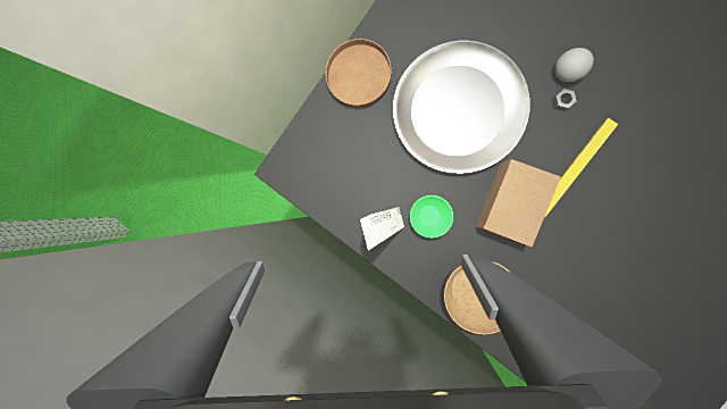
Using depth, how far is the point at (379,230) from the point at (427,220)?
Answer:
About 0.16 metres.
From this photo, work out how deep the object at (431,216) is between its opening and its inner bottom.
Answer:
About 0.03 metres.
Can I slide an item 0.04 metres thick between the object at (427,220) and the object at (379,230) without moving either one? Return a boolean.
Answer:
False
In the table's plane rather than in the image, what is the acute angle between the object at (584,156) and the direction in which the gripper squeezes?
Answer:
About 52°.
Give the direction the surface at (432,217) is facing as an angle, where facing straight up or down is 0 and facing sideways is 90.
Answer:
About 1°.
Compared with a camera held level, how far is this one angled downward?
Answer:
About 84°.
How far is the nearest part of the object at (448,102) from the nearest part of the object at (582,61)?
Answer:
About 0.06 metres.
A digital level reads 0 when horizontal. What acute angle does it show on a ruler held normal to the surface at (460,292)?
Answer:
About 90°.
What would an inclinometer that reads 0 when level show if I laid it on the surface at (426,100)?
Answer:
About 0°.
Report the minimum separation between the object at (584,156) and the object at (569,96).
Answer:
About 0.07 metres.
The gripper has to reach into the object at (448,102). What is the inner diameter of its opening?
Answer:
About 0.25 metres.
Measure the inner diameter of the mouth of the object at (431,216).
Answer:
About 0.08 metres.
